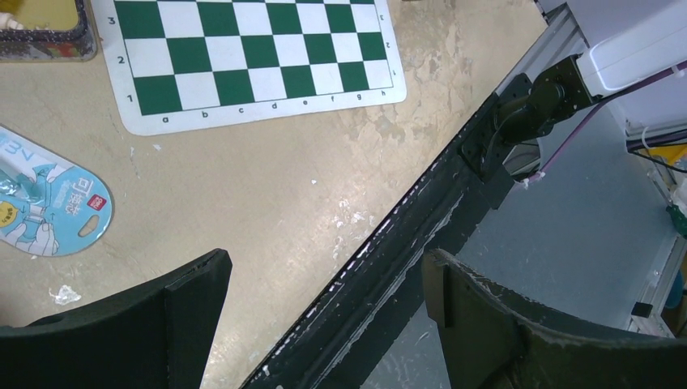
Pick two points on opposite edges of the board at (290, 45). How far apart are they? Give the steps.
Real size: about 33.3 cm
Opposite edges: (108, 70), (393, 32)
Apparent size = sqrt((393 - 108)^2 + (70 - 32)^2) = 288 px
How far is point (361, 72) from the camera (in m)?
0.442
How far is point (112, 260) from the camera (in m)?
0.317
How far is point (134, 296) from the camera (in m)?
0.091
